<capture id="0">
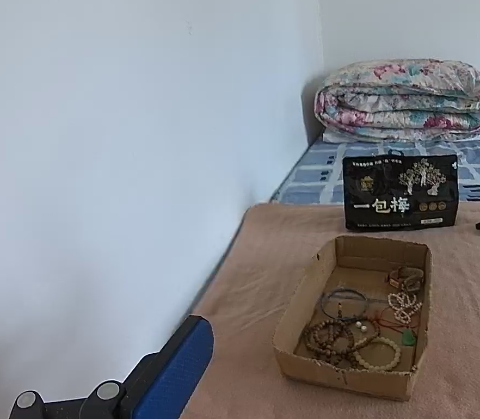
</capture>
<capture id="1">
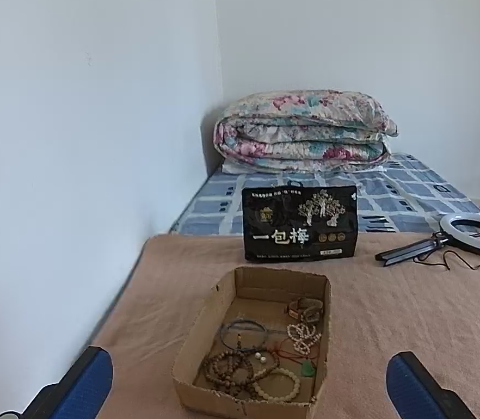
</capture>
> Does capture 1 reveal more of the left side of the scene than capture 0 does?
no
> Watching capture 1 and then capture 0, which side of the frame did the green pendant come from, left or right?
left
